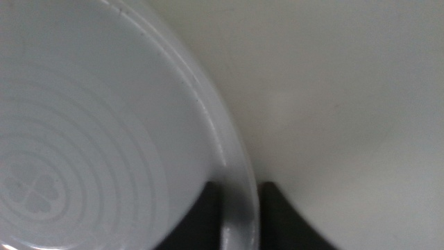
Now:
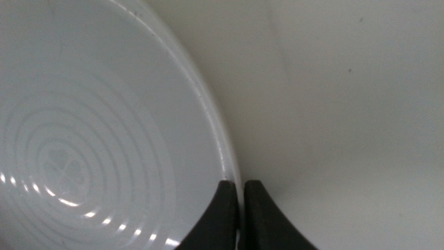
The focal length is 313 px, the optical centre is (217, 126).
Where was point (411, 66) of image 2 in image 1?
out of view
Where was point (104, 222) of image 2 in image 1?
out of view
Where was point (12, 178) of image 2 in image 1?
out of view
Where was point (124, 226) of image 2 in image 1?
out of view
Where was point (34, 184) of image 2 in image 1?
out of view
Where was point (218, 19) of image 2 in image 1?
out of view
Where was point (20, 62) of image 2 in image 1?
out of view
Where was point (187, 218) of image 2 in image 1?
out of view
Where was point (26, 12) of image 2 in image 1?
out of view
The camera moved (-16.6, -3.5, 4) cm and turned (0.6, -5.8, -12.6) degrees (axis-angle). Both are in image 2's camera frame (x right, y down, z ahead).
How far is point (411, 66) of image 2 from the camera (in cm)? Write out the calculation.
Match in image 1: out of view, so can't triangulate
Depth by eye ≈ 9.7 cm
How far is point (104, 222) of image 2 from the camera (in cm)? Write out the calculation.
Match in image 1: out of view, so can't triangulate
Depth by eye ≈ 15.1 cm
